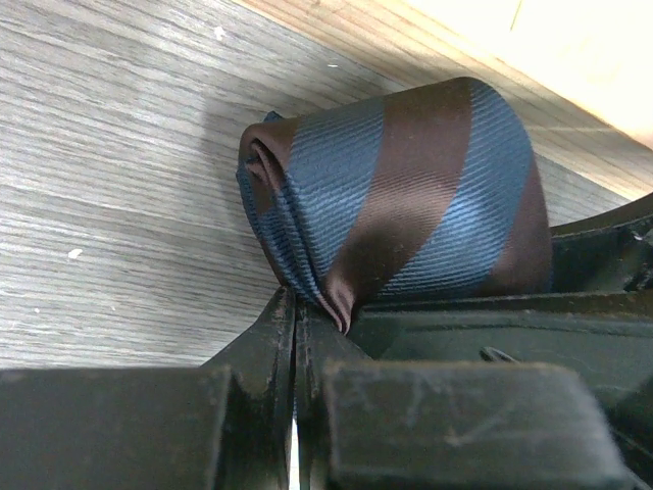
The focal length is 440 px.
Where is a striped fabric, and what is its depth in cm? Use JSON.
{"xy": [389, 183], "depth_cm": 10.4}
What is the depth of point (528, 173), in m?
0.111
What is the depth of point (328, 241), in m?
0.104
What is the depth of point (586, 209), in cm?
20.5
